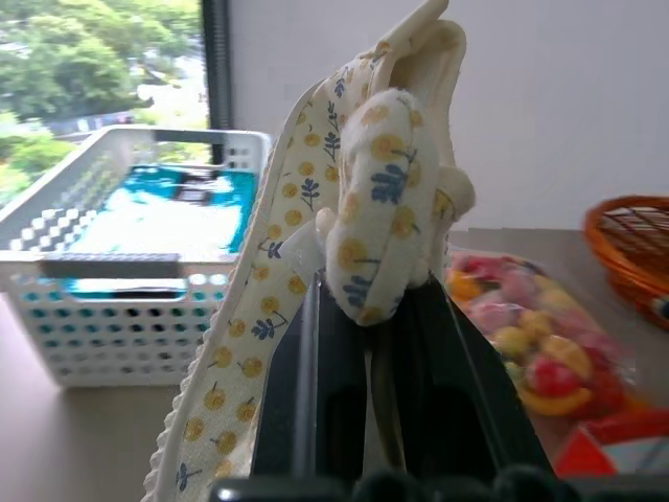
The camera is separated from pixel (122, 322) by 296 millimetres.
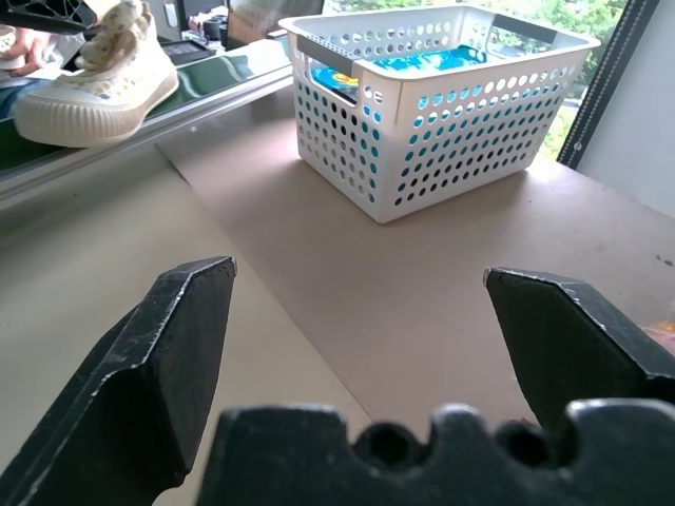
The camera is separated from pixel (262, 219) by 374 millimetres.
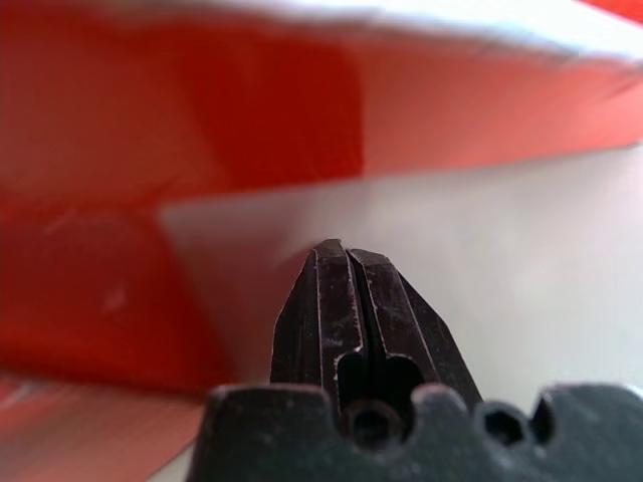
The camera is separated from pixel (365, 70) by 83 millimetres.
